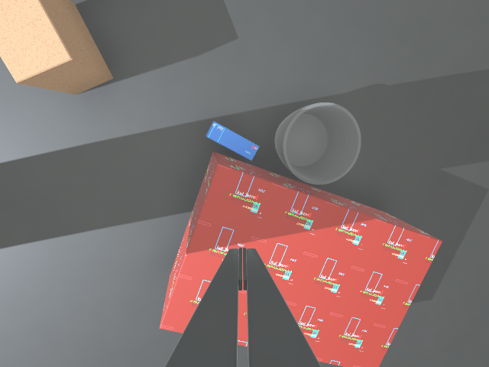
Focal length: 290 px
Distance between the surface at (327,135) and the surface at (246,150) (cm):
10
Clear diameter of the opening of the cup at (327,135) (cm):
7
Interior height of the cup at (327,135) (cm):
5
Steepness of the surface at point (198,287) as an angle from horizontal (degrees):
0
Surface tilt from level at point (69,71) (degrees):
90
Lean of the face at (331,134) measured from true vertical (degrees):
11
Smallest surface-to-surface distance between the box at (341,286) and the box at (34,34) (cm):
12
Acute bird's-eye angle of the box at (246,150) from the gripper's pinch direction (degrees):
29
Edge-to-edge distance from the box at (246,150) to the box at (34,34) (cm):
11
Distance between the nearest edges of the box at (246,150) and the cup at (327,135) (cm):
2
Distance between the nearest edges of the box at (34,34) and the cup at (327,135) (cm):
17
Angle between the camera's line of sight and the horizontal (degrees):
75
